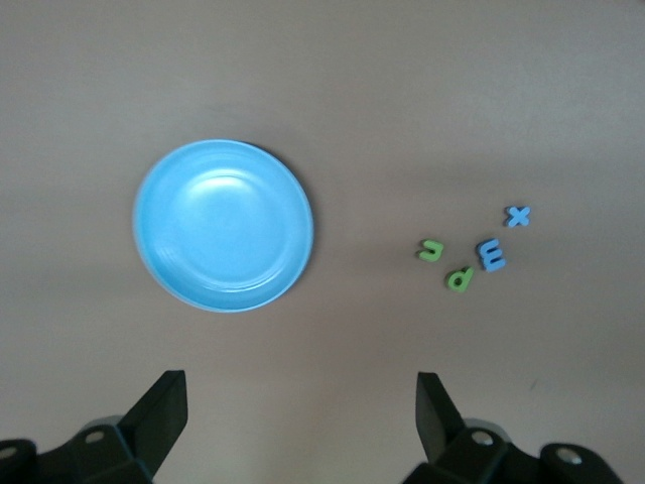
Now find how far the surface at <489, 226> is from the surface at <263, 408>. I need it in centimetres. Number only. 38
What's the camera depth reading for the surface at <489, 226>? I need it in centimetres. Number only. 47
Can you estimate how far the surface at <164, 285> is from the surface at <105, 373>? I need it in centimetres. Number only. 17
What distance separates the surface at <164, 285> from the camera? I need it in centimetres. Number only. 46
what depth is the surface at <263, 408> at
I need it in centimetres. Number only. 53
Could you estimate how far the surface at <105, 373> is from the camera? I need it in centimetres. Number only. 51
